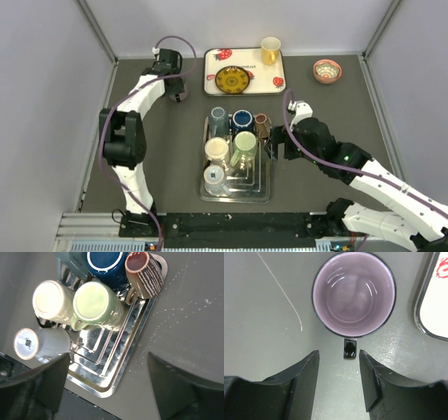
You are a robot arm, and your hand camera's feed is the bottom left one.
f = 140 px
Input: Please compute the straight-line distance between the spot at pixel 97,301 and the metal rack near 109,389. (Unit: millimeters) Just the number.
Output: 203
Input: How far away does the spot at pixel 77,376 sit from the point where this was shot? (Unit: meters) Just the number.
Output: 0.349
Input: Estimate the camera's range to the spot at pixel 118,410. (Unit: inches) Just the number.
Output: 12.6
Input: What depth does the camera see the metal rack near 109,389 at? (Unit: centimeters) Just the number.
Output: 32.2
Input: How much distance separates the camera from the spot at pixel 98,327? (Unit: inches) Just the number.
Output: 13.2
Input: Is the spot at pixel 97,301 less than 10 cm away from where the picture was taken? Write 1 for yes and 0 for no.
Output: 0
